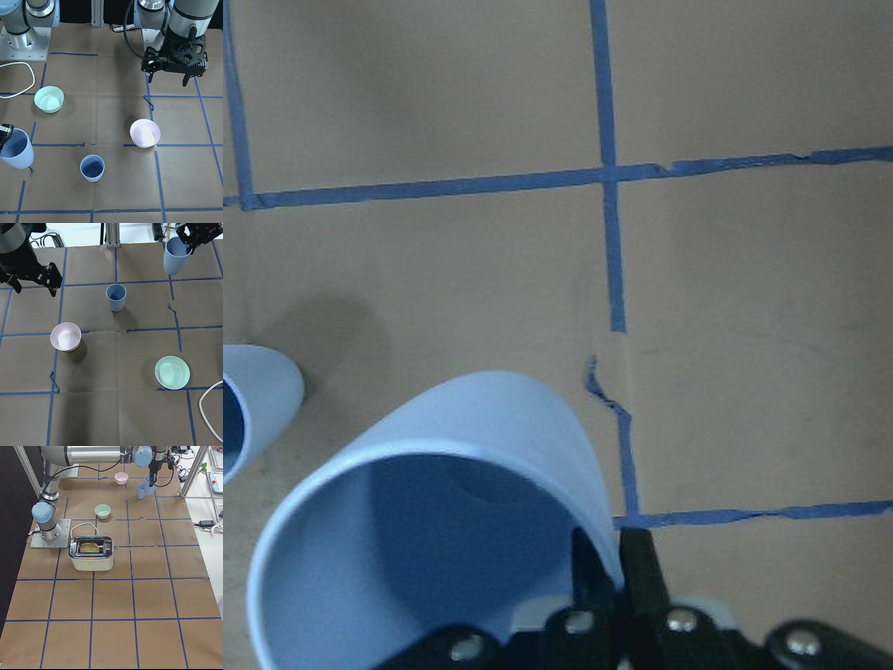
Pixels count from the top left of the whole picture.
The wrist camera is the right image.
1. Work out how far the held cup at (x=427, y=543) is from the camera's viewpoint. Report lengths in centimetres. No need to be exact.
Depth: 20 cm.
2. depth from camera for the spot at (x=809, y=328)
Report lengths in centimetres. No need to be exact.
The depth is 42 cm.
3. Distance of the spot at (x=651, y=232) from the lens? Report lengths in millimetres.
I'd estimate 421 mm.
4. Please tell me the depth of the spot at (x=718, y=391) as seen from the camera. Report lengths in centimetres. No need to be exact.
About 43 cm.
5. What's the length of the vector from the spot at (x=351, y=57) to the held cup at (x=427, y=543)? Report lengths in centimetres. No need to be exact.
~34 cm
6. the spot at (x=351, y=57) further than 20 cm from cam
Yes.
